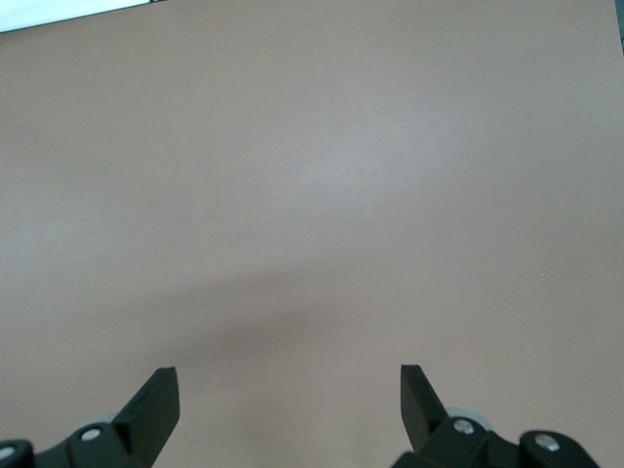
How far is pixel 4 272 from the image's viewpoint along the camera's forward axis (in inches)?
25.49

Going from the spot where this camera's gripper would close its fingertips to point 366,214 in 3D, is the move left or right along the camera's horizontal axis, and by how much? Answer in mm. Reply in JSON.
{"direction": "right", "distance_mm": 99}

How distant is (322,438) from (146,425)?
60.4 centimetres

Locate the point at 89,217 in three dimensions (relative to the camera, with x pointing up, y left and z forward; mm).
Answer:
(31, 392, 652)

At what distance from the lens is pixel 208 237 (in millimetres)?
653

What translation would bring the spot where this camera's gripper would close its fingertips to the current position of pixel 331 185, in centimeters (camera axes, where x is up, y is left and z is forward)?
(14.5, -4.1, 48.7)

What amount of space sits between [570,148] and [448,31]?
29.5cm

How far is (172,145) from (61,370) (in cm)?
43.5

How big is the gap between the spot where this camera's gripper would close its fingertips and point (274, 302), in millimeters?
497

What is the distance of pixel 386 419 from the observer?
0.651 meters

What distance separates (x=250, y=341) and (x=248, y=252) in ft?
0.512

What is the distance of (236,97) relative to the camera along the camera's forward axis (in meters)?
0.654

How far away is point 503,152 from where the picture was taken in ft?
2.129

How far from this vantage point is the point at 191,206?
653 millimetres

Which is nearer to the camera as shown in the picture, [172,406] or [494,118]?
[172,406]

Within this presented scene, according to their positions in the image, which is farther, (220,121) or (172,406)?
(220,121)

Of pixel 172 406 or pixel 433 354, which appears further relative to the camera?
pixel 433 354

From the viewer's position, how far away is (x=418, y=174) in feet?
2.125

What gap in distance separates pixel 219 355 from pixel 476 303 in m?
0.452

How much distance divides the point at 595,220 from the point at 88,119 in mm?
900

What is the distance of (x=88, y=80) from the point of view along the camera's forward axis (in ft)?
2.147

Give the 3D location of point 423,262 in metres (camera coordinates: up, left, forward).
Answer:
(-0.047, -0.187, 0.648)

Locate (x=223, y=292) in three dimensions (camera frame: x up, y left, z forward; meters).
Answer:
(-0.098, 0.157, 0.654)

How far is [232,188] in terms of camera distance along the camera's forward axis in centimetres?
65.3

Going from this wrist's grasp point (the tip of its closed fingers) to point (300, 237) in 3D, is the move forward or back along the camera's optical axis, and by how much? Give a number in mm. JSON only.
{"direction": "forward", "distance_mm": 488}
